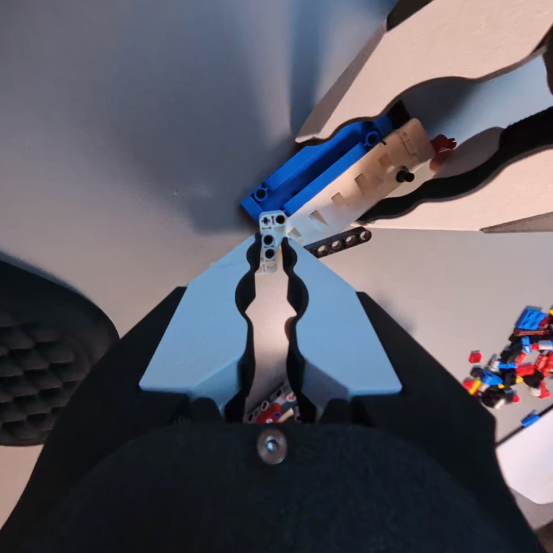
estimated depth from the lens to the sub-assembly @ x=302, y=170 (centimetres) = 14.4
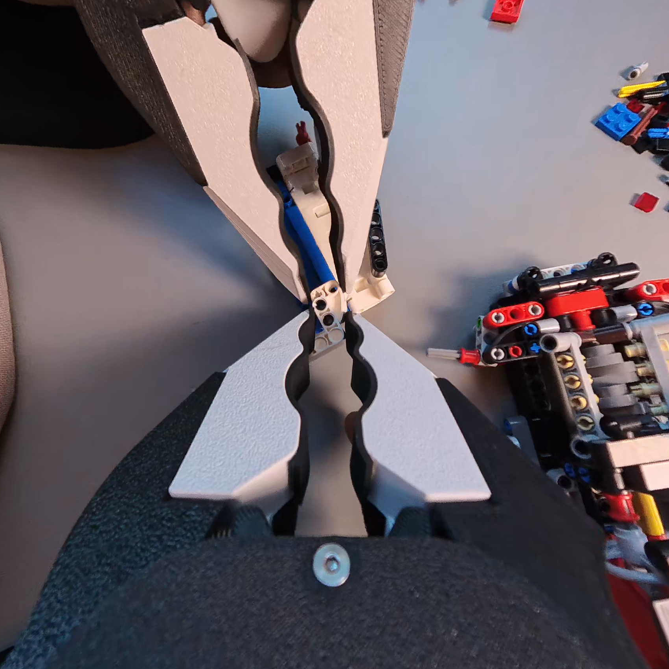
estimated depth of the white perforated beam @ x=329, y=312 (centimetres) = 14.3
